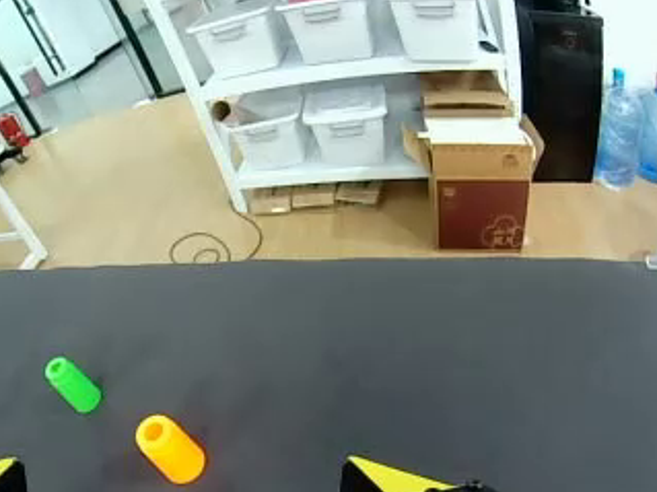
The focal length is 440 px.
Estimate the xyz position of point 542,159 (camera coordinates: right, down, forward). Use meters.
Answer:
(0.942, -0.391, 1.695)

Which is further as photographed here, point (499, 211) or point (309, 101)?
point (309, 101)

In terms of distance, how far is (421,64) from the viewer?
4.948ft

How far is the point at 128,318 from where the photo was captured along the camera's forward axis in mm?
412

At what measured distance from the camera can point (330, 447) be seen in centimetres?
28.3

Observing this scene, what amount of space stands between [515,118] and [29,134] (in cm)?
414.6

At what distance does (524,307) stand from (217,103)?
5.449ft

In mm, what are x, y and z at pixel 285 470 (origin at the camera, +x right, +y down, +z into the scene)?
(-23, 153, 272)

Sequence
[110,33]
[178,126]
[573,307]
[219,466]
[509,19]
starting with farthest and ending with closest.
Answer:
[110,33] > [178,126] > [509,19] > [573,307] > [219,466]

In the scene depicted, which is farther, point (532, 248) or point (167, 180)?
point (167, 180)

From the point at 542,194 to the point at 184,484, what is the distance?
1.817 meters

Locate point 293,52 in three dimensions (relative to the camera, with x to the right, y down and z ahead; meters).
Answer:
(-0.095, -0.793, 1.666)

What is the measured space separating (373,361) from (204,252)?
1.506m

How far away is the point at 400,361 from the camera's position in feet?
1.083

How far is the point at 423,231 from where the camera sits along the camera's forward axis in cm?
165.8

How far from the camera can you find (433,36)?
1.428 meters

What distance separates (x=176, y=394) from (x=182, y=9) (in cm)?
181.2

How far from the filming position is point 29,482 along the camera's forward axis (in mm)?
268

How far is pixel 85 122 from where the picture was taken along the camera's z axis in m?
3.507

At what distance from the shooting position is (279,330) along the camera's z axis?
1.219ft

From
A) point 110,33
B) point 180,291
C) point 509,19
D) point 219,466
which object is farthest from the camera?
point 110,33

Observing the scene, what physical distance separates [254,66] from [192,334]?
148.0cm

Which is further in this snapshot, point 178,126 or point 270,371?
point 178,126
